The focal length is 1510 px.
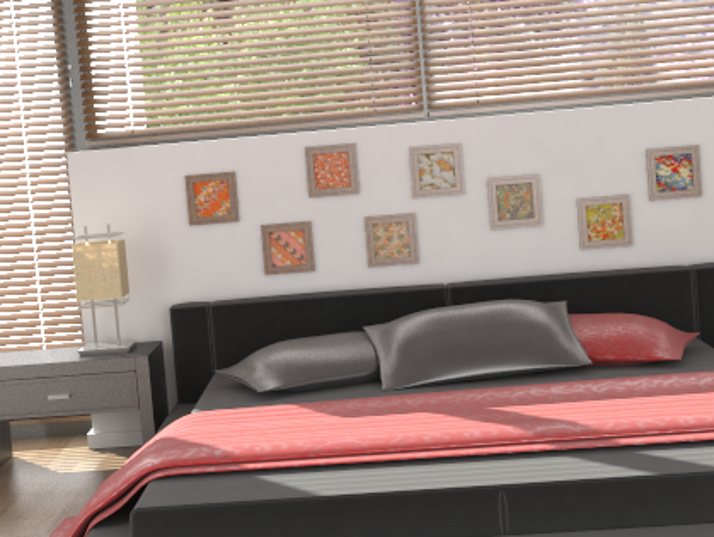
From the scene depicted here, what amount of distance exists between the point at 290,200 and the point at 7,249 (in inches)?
49.9

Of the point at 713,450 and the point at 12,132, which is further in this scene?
the point at 12,132

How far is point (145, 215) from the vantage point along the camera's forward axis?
599 cm

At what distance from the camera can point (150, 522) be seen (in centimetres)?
376

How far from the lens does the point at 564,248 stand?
19.7ft

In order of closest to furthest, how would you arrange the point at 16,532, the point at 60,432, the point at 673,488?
1. the point at 673,488
2. the point at 16,532
3. the point at 60,432

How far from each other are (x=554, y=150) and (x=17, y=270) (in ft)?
7.44

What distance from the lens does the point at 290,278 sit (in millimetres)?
6014

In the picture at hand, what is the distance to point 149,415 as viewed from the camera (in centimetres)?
562

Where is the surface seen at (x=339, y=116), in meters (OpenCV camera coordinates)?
(-0.07, -0.62, 6.21)

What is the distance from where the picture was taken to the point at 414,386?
5.16 meters

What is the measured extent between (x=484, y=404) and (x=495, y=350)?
59 cm

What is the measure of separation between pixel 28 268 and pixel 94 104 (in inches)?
29.4

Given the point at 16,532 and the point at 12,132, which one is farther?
the point at 12,132

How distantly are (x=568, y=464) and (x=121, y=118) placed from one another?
298 centimetres

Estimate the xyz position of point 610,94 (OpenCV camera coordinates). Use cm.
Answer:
(103, -71, 624)

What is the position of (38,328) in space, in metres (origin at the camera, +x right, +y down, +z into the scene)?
(-1.35, 0.25, 6.34)

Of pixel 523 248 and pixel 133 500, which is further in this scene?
pixel 523 248

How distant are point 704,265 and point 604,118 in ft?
2.22

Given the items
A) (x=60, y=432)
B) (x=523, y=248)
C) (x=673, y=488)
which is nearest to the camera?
(x=673, y=488)

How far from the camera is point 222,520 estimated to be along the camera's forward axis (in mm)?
3761

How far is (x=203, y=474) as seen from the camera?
13.4ft

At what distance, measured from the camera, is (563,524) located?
148 inches
